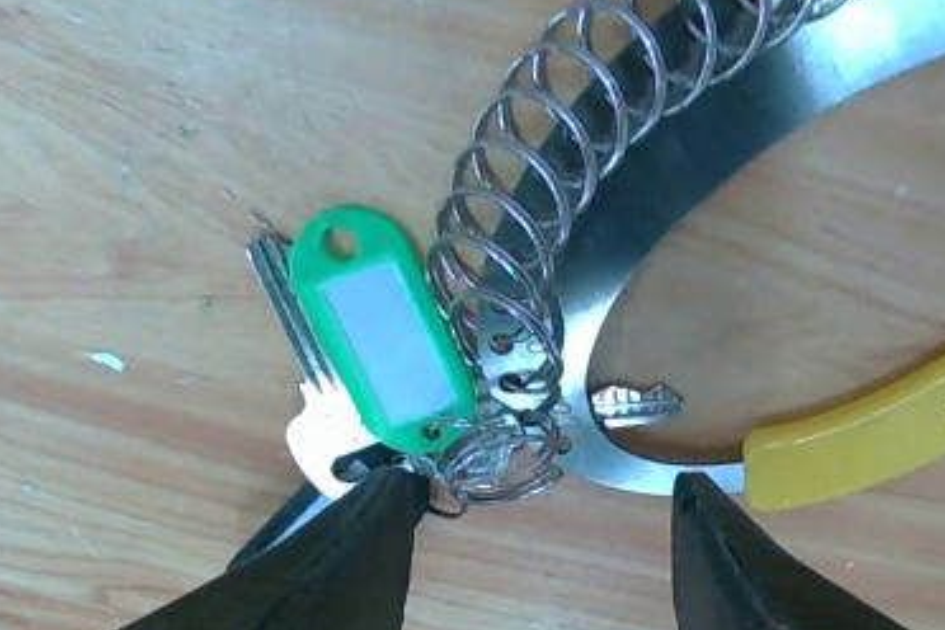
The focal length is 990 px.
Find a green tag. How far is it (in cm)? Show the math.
Pixel: (361, 285)
Opposite edges: (327, 213), (440, 449)
Apparent size = √((440 - 327)² + (449 - 213)²) = 262 px
Real size ≈ 4.9 cm
Distance = focal length × real size / apparent size = 990 × 4.9 / 262 = 18.5 cm
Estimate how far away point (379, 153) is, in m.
0.165
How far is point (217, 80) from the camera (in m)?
0.160
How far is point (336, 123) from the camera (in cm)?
16.2
